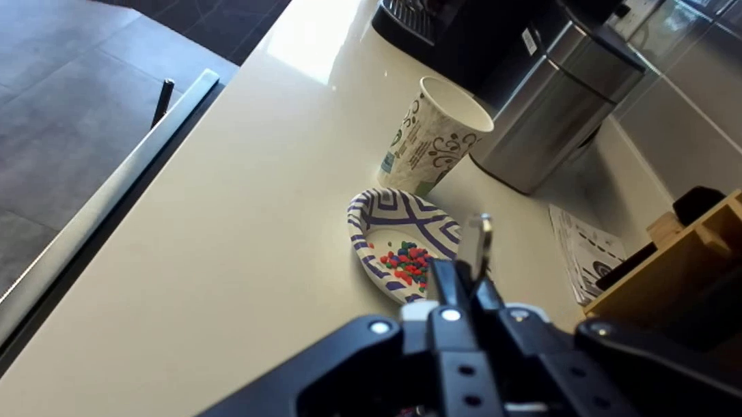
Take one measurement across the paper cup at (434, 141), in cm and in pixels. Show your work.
True size ~ 7.0 cm
Edges: (400, 126), (463, 155)
Apparent size = sqrt((463 - 400)**2 + (155 - 126)**2) = 69 px
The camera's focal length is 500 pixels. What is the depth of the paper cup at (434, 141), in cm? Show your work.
Depth = focal length * true size / apparent size = 500 * 7.0 / 69 = 50.7 cm
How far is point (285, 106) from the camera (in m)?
0.559
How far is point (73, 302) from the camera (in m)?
0.284
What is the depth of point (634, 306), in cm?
55.2
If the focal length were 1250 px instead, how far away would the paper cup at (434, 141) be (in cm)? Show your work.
Depth = focal length * true size / apparent size = 1250 * 7.0 / 69 = 126.8 cm
